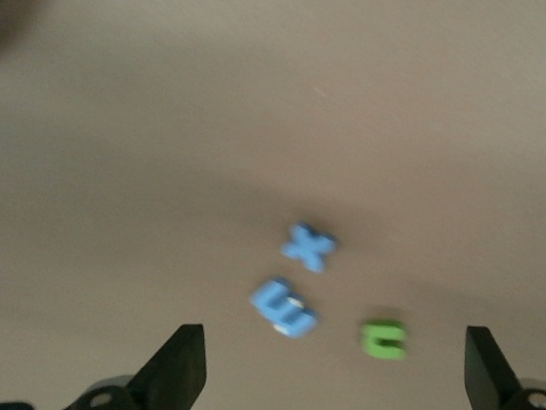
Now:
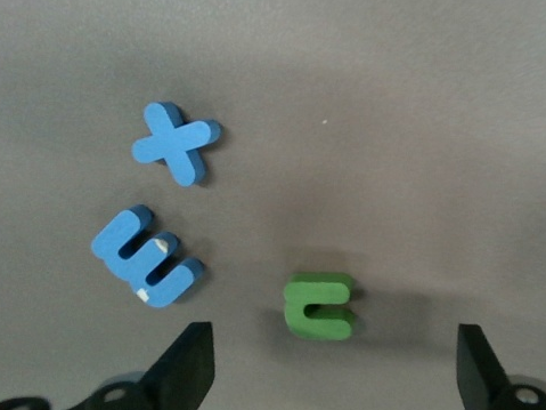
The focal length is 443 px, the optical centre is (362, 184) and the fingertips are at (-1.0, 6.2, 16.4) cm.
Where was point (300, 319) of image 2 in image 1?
[374, 347]
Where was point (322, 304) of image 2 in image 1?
[387, 339]
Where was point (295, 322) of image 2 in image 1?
[371, 349]
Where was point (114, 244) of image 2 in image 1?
[263, 299]
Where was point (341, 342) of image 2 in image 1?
[395, 360]
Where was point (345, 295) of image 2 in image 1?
[401, 334]
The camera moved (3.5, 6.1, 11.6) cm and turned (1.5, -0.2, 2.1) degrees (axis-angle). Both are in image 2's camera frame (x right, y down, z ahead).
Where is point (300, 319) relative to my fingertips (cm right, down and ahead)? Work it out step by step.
Same point in image 1: (374, 347)
Lens distortion: small
Without the rotation = (374, 347) rotated by (-1.5, 0.2, -2.1) degrees = (382, 360)
Shift in x = 382 - 300 = 82 px
Pixels from centre = 382 - 362 = 20 px
Depth = (focal length * move right - pixels from centre * move ahead) / shift = (443 * 3.5 - 20 * 11.6) / 82 = (1550.5 - 232) / 82 = 1318.5 / 82 = 16.1 cm
Right of the camera = (x - centre x) * depth / focal length = (300 - 362) * 16.1 / 443 = -2.3 cm
Down from the camera = (y - centre y) * depth / focal length = (319 - 184) * 16.1 / 443 = 4.9 cm
From the fingertips = (right, down, depth) - fingertips = (-2.3, 4.9, 16.1) - (-1.0, 6.2, 16.4) = (-1.3, -1.3, -0.3) cm
Between the fingers? maybe
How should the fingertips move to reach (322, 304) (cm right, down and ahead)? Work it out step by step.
Same point in image 1: (387, 339)
Lens distortion: small
Without the rotation = (387, 339) rotated by (-1.5, 0.2, -2.1) degrees = (395, 351)
Shift in x = 395 - 322 = 73 px
Pixels from centre = 395 - 362 = 33 px
Depth = (focal length * move right - pixels from centre * move ahead) / shift = (443 * 3.5 - 33 * 11.6) / 73 = (1550.5 - 382.8) / 73 = 1167.7 / 73 = 16.0 cm
Right of the camera = (x - centre x) * depth / focal length = (322 - 362) * 16.0 / 443 = -1.4 cm
Down from the camera = (y - centre y) * depth / focal length = (304 - 184) * 16.0 / 443 = 4.3 cm
From the fingertips = (right, down, depth) - fingertips = (-1.4, 4.3, 16.0) - (-1.0, 6.2, 16.4) = (-0.4, -1.9, -0.4) cm
Between the fingers? no
